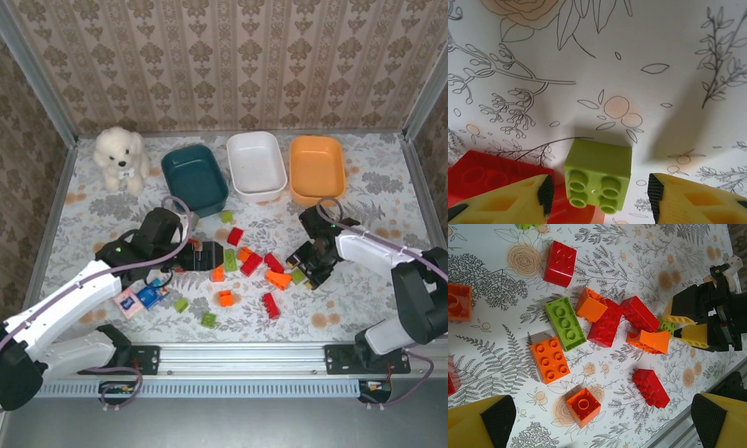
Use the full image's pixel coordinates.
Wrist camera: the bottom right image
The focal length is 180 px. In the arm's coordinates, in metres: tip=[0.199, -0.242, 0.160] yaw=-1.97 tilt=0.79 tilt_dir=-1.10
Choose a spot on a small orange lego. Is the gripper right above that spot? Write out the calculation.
Small orange lego: pixel (583, 405)
Going straight down, the gripper lands at: (535, 379)
Error right in the image ≈ 0.054 m
Error up in the image ≈ -0.036 m
Image right, in the arm's axes = (cos(yaw), sin(yaw)) = (cos(-1.97), sin(-1.97)) = (-0.389, -0.921)
Image up, in the arm's axes = (-sin(yaw), cos(yaw)) = (0.921, -0.389)
Move = error right × image right + error up × image up = 0.054 × (-0.389, -0.921) + (-0.036) × (0.921, -0.389) = (-0.054, -0.036) m
Goal = tip + move = (0.199, -0.242) + (-0.054, -0.036) = (0.145, -0.278) m
Distance to move = √((-0.054)² + (-0.036)²) = 0.065 m
Lined up (within 0.02 m)? 0.065 ≥ 0.02, so no
